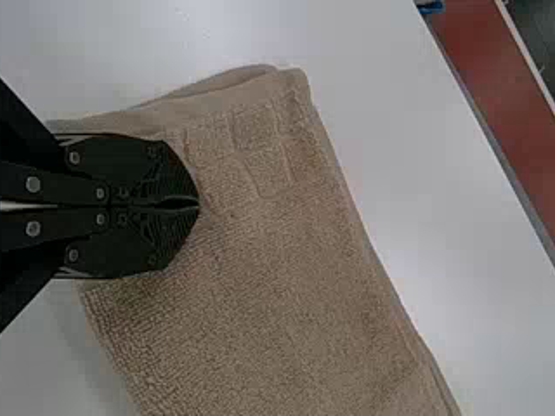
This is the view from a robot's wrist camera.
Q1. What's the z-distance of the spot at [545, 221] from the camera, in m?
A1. 1.855

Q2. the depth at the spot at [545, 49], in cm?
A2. 226.8

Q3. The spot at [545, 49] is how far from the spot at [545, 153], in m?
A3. 0.803

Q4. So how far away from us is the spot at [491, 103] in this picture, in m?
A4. 1.824

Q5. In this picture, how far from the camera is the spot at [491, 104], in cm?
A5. 182.1

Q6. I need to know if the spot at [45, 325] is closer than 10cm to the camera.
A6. Nope

